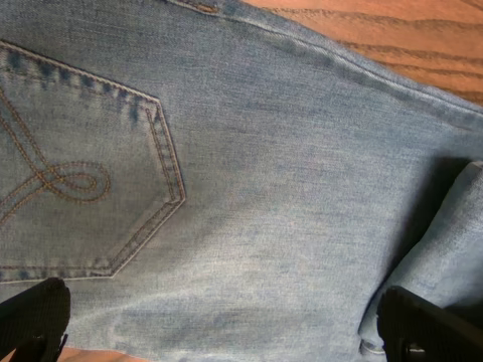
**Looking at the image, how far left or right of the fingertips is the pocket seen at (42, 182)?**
Left: 10.4 cm.

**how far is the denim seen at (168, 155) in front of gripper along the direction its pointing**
10.9 cm.

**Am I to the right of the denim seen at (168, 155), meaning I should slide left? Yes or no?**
Yes.

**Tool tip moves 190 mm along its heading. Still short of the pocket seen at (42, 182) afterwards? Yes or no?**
No.

